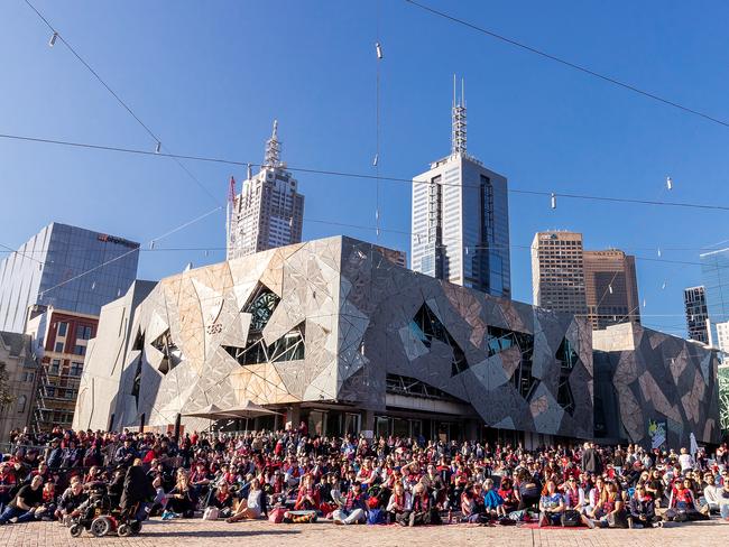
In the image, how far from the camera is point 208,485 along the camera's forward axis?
65.5ft

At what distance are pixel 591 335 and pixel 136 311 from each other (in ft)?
112

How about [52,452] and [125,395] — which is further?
[125,395]

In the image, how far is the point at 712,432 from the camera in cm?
6375

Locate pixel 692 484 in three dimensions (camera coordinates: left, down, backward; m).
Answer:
(-8.75, 5.64, -18.27)

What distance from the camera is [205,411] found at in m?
39.1

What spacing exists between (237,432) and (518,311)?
789 inches

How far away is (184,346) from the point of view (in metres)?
42.7

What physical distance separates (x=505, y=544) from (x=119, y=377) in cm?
4239

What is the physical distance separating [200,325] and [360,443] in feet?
56.2

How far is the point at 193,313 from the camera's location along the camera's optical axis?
141 ft

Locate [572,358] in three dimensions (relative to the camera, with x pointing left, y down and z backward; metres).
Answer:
(-15.10, 6.15, -49.69)

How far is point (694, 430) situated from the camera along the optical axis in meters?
60.0

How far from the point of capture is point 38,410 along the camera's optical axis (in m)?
78.5

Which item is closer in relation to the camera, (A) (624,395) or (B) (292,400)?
(B) (292,400)

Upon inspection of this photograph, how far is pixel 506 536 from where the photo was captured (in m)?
13.8

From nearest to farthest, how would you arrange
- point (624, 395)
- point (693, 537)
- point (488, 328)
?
point (693, 537) < point (488, 328) < point (624, 395)

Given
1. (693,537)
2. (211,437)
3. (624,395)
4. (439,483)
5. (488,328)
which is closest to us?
(693,537)

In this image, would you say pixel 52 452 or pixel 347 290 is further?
pixel 347 290

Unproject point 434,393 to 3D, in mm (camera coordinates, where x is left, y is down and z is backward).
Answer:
(-4170, 7173, -40719)

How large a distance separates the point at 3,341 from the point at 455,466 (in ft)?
221

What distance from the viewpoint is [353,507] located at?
679 inches

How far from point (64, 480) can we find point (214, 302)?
24628 mm
